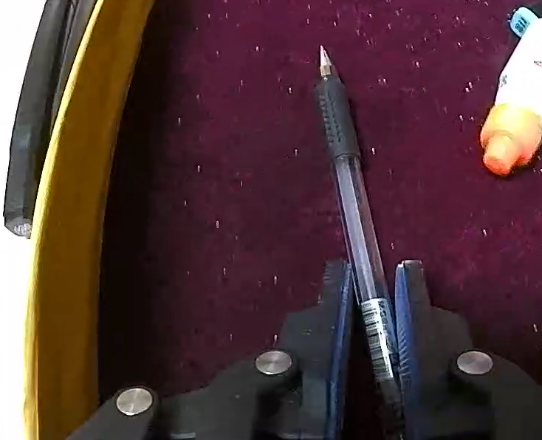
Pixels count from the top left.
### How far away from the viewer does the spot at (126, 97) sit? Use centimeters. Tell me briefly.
Maybe 16 cm.

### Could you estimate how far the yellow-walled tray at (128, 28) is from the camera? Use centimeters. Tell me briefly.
15 cm or so.

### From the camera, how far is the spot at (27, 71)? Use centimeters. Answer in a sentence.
Its depth is about 15 cm.

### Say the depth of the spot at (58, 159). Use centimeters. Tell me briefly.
Roughly 10 cm.

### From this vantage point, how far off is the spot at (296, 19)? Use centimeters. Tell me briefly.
Roughly 18 cm.

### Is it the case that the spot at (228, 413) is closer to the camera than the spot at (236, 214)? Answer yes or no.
yes

